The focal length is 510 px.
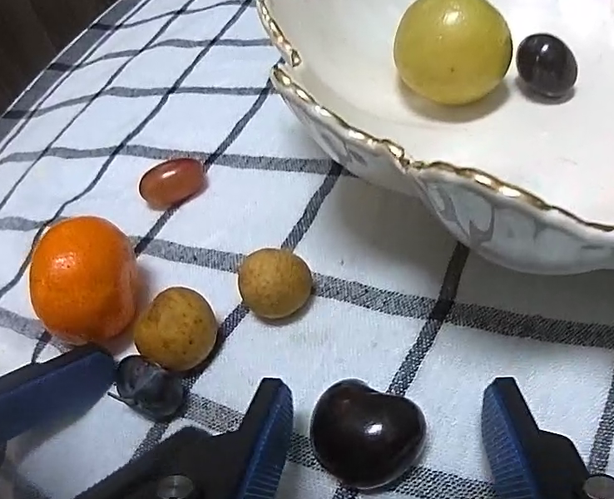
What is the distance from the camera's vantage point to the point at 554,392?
125mm

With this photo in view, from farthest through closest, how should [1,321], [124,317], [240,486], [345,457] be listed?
[1,321] > [124,317] > [345,457] > [240,486]

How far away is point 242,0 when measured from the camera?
33.8cm

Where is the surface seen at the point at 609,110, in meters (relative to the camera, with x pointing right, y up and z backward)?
(0.124, 0.059, -0.181)

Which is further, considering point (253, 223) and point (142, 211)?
point (142, 211)

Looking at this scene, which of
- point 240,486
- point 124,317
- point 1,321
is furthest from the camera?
point 1,321

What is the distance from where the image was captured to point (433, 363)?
0.462 feet

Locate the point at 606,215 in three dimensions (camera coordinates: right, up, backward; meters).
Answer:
(0.097, 0.011, -0.147)

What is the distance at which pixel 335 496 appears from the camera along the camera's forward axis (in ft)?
0.404

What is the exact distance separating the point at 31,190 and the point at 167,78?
10.4 centimetres

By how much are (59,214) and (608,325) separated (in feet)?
0.765

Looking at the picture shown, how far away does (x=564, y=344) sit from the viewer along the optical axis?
133 millimetres

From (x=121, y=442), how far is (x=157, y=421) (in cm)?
1.5

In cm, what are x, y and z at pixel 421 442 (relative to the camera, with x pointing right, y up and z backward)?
(2.7, -4.7, -11.6)

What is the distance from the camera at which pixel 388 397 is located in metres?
0.117

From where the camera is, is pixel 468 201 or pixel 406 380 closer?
pixel 468 201

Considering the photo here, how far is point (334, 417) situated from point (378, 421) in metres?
0.011

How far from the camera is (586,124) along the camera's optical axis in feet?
0.586

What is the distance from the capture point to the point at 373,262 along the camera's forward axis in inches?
6.70

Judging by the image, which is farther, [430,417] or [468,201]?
[430,417]

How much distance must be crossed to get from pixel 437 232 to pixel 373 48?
3.78 inches

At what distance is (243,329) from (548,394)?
0.315 ft

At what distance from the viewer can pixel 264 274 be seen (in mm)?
154
